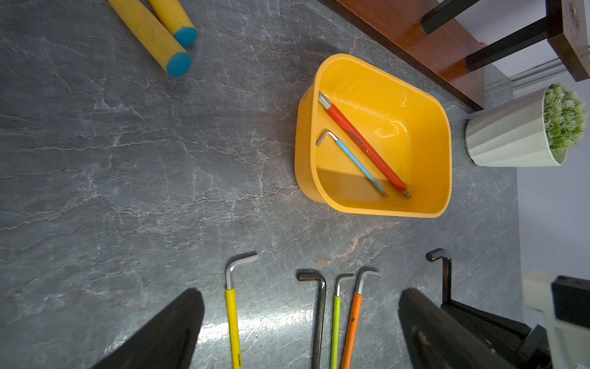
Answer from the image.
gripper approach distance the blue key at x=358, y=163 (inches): 8.6
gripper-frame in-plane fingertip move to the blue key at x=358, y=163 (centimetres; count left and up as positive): -8.9, -2.5
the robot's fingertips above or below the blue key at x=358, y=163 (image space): below
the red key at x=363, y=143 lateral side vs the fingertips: right
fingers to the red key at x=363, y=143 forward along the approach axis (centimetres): 22.9
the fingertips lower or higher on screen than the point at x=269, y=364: higher
